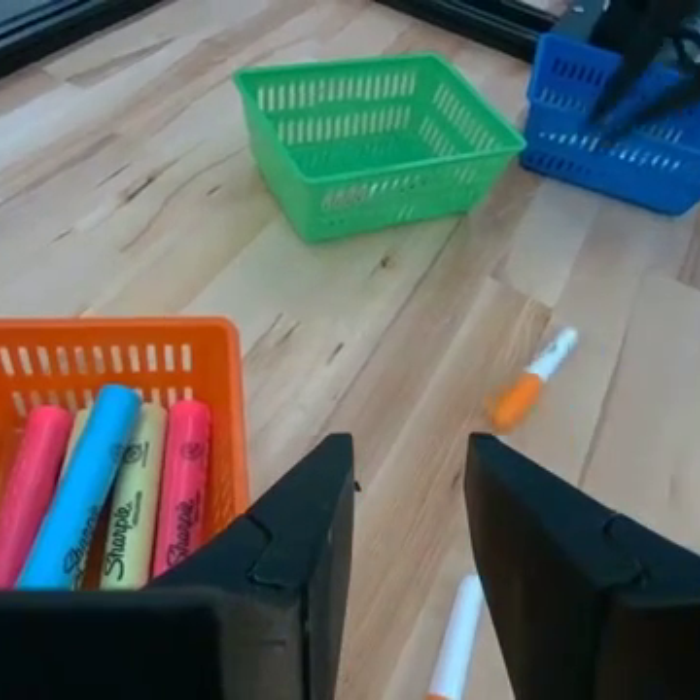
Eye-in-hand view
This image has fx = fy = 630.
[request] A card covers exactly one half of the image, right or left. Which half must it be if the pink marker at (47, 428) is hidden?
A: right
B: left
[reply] B
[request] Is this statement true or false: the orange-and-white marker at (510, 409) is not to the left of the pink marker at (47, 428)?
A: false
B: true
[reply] B
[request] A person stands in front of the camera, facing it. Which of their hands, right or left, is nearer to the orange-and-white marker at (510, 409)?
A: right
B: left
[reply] B
